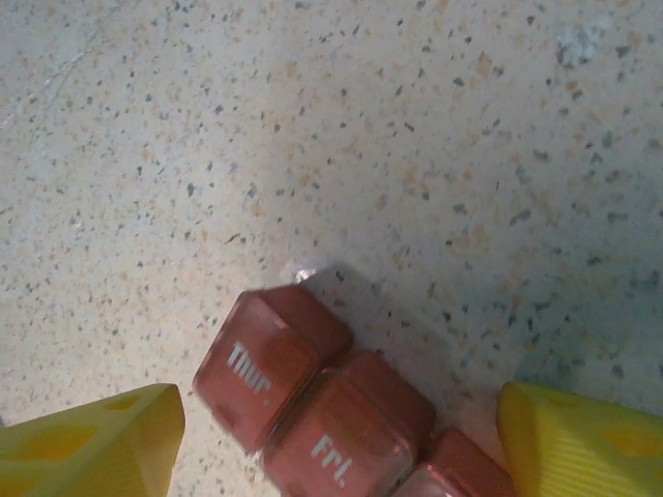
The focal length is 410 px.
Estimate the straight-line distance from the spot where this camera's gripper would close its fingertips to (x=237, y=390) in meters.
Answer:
0.029

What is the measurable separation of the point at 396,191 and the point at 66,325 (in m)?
0.167

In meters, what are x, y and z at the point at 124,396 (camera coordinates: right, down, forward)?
(-0.043, 0.030, 0.083)

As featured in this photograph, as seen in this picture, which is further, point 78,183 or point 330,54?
point 78,183

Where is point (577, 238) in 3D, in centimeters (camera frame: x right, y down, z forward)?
(5.3, -0.3, 8.6)

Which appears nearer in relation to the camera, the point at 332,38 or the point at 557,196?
the point at 557,196

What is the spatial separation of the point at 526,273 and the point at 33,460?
9.8cm

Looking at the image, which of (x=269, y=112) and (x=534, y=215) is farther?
(x=269, y=112)

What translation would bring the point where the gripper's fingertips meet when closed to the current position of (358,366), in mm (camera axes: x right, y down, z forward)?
(5, -7, 7)

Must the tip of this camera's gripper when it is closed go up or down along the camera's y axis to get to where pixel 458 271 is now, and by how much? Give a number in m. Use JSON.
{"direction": "up", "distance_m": 0.030}

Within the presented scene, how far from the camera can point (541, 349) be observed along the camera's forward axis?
9.2 cm

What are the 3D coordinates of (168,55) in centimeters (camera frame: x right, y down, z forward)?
(-5.7, -6.8, 13.9)

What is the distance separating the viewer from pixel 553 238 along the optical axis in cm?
8.9

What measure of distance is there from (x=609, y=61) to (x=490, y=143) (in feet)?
0.087

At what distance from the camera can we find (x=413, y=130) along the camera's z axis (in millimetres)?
101

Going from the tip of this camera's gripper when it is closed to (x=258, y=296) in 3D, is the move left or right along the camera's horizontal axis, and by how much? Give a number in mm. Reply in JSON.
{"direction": "left", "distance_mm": 20}

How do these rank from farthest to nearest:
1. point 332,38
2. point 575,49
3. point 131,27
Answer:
point 131,27
point 332,38
point 575,49

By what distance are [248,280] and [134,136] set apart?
7.4 cm

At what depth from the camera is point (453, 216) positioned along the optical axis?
9.9cm

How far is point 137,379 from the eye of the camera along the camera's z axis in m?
0.163

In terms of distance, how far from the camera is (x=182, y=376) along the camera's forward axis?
150mm

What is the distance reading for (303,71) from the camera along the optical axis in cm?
11.5

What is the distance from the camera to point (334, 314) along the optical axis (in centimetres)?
11.7

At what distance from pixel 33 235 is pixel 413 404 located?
0.192 meters

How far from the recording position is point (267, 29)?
0.119 metres

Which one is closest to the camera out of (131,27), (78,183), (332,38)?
(332,38)

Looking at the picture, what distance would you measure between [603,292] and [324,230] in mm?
69
